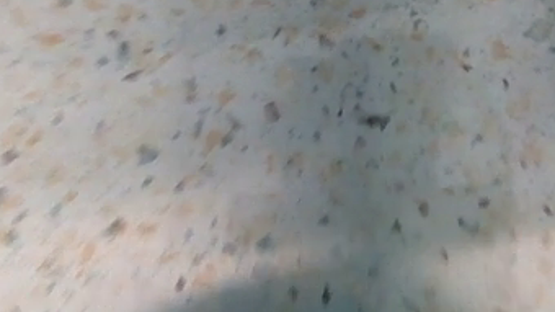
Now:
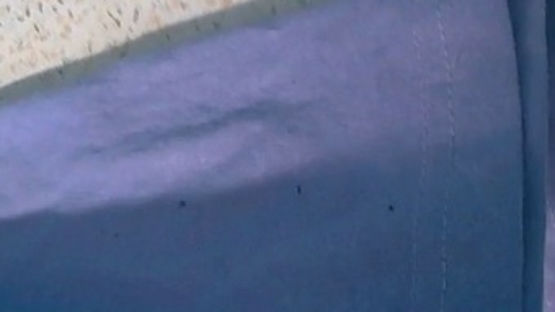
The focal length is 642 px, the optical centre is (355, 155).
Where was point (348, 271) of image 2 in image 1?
out of view
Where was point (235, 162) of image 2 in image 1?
out of view
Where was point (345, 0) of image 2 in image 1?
out of view
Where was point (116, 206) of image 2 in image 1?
out of view
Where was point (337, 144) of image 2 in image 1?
out of view
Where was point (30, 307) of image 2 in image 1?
out of view
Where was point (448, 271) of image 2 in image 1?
out of view
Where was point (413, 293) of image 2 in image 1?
out of view
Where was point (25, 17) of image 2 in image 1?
out of view
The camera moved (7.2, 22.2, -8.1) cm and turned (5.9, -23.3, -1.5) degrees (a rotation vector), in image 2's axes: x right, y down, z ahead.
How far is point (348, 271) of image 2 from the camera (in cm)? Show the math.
In image 1: out of view, so can't triangulate
Estimated depth ~ 17.0 cm
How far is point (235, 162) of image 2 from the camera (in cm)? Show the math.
In image 1: out of view, so can't triangulate
Estimated depth ~ 18.4 cm
